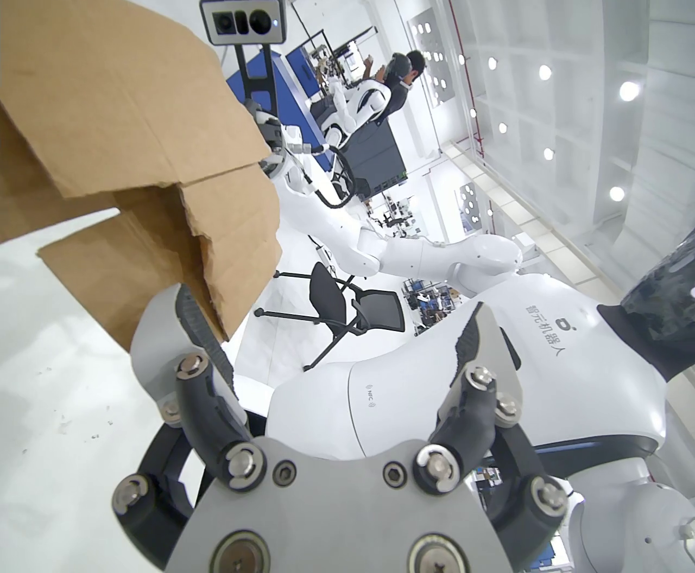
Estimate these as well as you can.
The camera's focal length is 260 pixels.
Q: Give me the direct distance from the surface at 364,103 to the surface at 475,77. Report lengths in metres.
A: roughly 5.30 m
Q: Can you tell how far the surface at 435,123 is from the camera, in metres?
A: roughly 6.25 m
Q: The surface at 475,77 — depth, in metres?
A: roughly 5.35 m
Q: The surface at 513,356 — depth, in metres?
A: roughly 0.34 m
Q: Please report how much more distance separates the camera from the surface at 591,152 than from the surface at 364,103. Report lengths in metres.
A: roughly 1.36 m
Q: From the camera, how far is the surface at 613,400, in metres?
A: roughly 0.27 m
Q: Determine whether the surface at 609,368 is positioned at a distance of less than 0.2 m from the camera. True or false?
A: false
